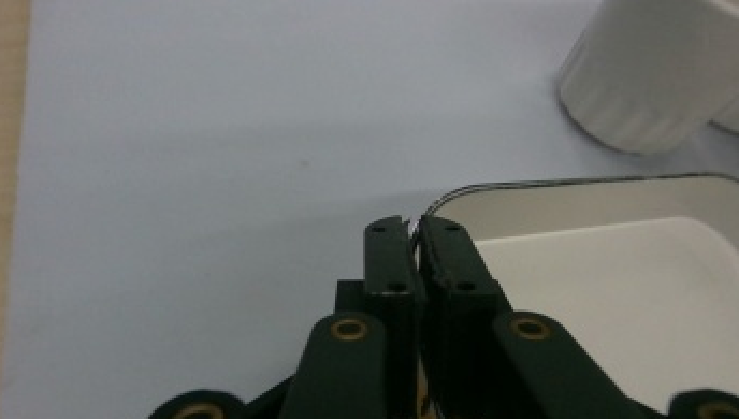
Find out if pixel x=267, y=102 is farther than 3.1 inches from the camera -> yes
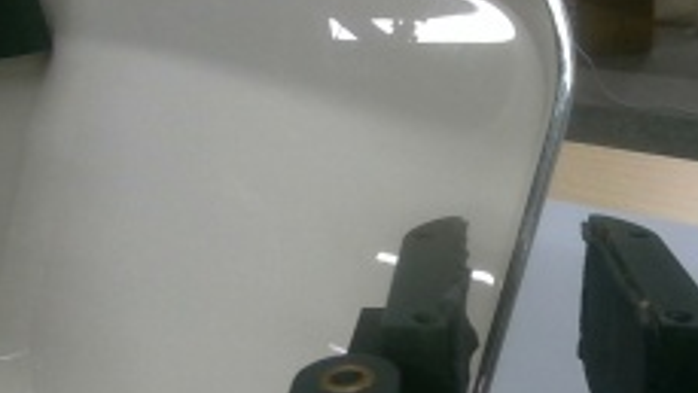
Find out if pixel x=629, y=120 is farther than 100 inches from the camera -> no
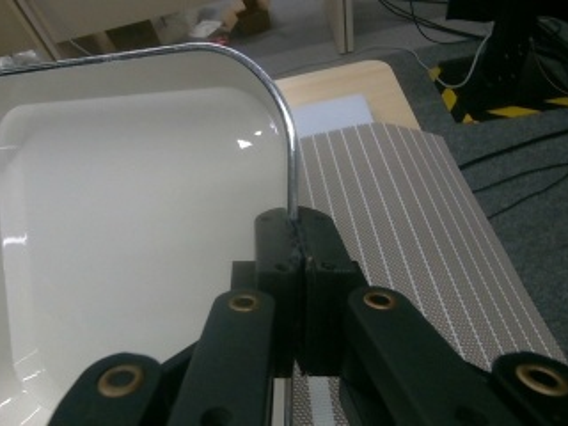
Find out if pixel x=148, y=311 is farther than 2.8 inches from the camera -> yes
